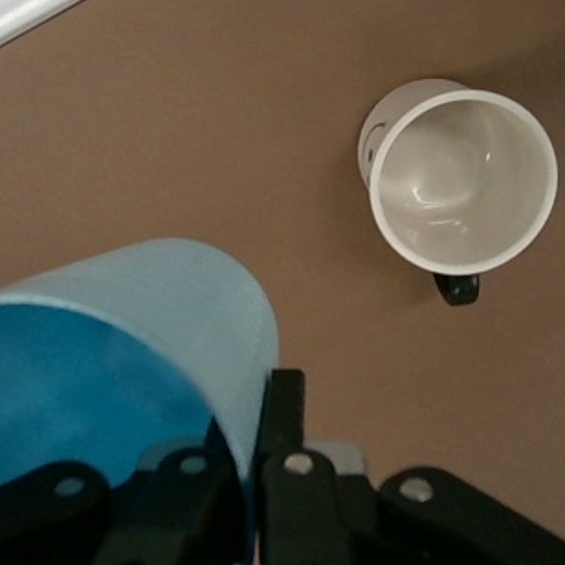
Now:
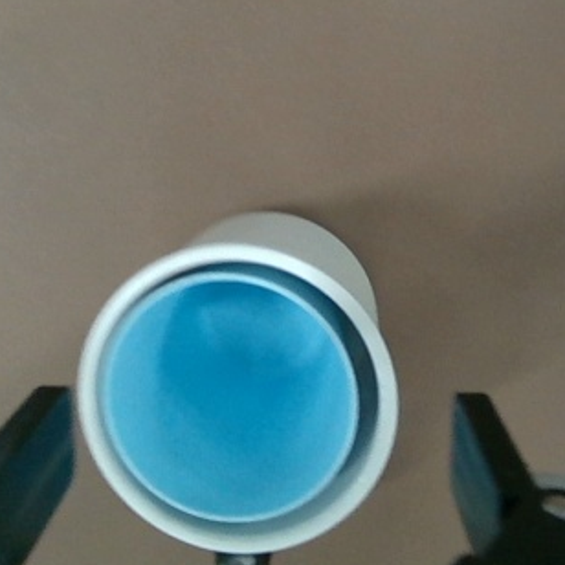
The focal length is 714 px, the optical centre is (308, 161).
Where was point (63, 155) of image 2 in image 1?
[306, 36]
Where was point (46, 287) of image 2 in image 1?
[288, 129]
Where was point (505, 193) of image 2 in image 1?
out of view
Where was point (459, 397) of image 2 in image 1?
on the gripper
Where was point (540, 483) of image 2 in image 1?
on the gripper
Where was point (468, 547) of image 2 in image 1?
on the gripper
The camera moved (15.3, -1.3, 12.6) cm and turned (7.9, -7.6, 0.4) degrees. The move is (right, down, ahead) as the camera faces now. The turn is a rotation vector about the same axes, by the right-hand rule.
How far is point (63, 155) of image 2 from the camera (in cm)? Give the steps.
Match in image 1: (306, 36)
Lens distortion: small
Without the rotation = (306, 36) rotated by (-7.9, 7.6, -0.4) degrees = (400, 135)
Shift in x = 400 - 63 = 337 px
Pixels from centre = 400 - 308 = 92 px
Depth = (focal length × move right - pixels from centre × move ahead) / shift = (714 × 15.3 - 92 × 12.6) / 337 = (10924.2 - 1159.2) / 337 = 9765 / 337 = 29.0 cm
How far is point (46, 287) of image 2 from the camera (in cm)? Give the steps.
Match in image 1: (288, 129)
Lens distortion: small
Without the rotation = (288, 129) rotated by (-7.9, 7.6, -0.4) degrees = (383, 228)
Shift in x = 383 - 46 = 337 px
Pixels from centre = 383 - 308 = 75 px
Depth = (focal length × move right - pixels from centre × move ahead) / shift = (714 × 15.3 - 75 × 12.6) / 337 = (10924.2 - 945) / 337 = 9979.2 / 337 = 29.6 cm
